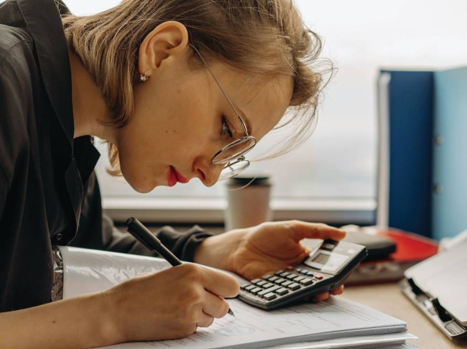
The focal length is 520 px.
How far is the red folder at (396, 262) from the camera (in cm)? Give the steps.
Edge pixels: (345, 284), (438, 244)
True size ≈ 18.9 cm
Size in pixels = √((438 − 345)² + (284 − 244)²) = 101 px
Distance from the camera = focal length × true size / size in pixels = 520 × 18.9 / 101 = 97.3 cm
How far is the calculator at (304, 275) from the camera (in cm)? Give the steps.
Edge pixels: (248, 304), (364, 246)
True size ≈ 18.2 cm
Size in pixels = √((364 − 248)² + (304 − 246)²) = 130 px
Distance from the camera = focal length × true size / size in pixels = 520 × 18.2 / 130 = 72.8 cm
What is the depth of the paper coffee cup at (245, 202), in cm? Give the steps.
Edge pixels: (247, 174), (247, 227)
True size ≈ 11.9 cm
Size in pixels = 227 − 174 = 53 px
Distance from the camera = focal length × true size / size in pixels = 520 × 11.9 / 53 = 116.8 cm
